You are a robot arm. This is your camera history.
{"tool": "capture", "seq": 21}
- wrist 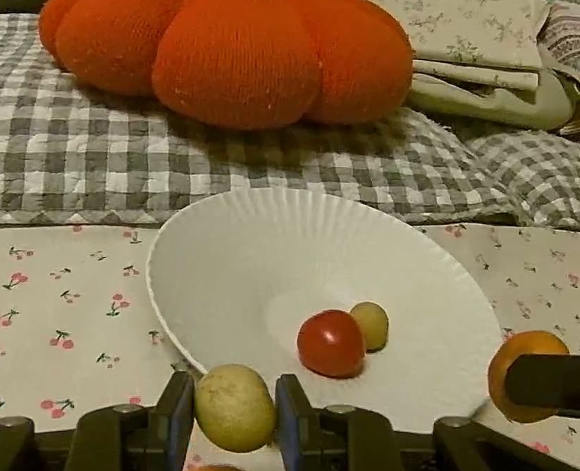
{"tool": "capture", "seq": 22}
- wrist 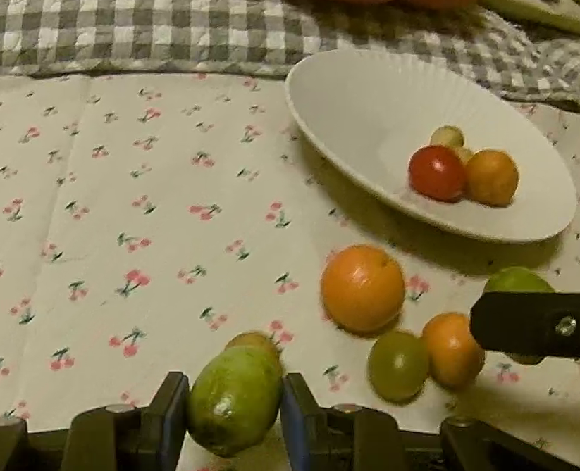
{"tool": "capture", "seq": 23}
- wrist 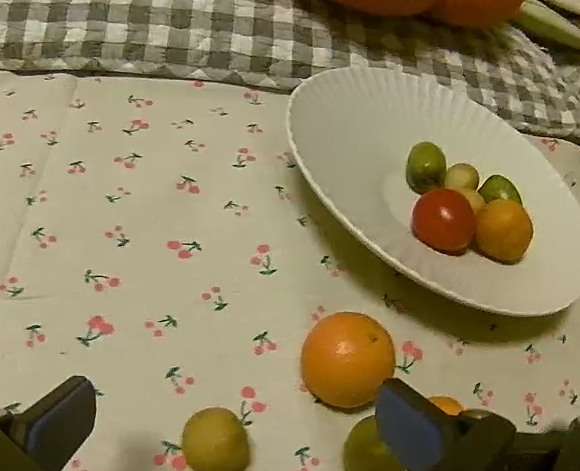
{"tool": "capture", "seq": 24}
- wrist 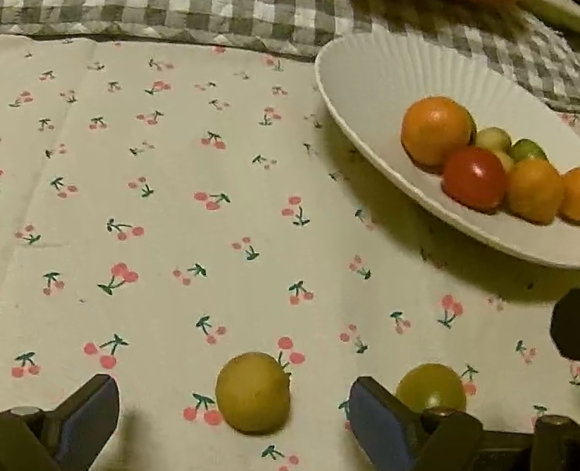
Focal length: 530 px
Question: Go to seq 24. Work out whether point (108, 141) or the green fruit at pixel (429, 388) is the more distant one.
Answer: From the camera's viewpoint, the farther of point (108, 141) and the green fruit at pixel (429, 388) is point (108, 141).

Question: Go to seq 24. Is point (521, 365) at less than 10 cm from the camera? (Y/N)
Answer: N

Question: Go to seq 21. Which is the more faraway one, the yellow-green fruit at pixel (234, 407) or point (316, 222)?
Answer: Of the yellow-green fruit at pixel (234, 407) and point (316, 222), the camera is farther from point (316, 222).

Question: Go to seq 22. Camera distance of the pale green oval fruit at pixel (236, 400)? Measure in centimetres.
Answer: The estimated depth of the pale green oval fruit at pixel (236, 400) from the camera is 13.3 cm.

